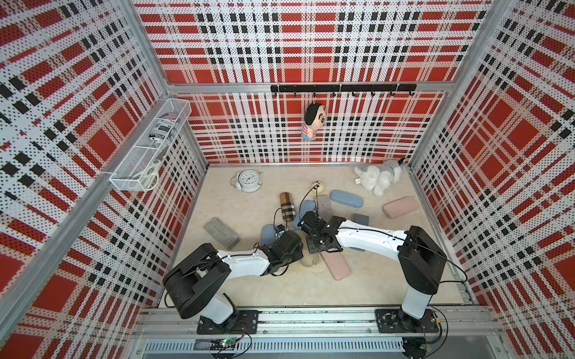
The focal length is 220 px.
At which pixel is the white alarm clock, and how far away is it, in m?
(249, 181), 1.107 m
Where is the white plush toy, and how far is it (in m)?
(376, 180), 1.067 m
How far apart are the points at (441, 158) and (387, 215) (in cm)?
37.8
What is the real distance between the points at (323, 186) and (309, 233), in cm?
46.7
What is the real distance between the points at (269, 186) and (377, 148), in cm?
62.8
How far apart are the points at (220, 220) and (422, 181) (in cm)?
106.4
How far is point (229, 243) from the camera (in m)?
0.911
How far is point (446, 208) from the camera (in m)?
1.002
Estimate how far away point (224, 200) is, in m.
1.088
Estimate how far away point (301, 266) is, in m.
0.865
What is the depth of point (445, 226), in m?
1.010
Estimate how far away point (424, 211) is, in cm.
105.5
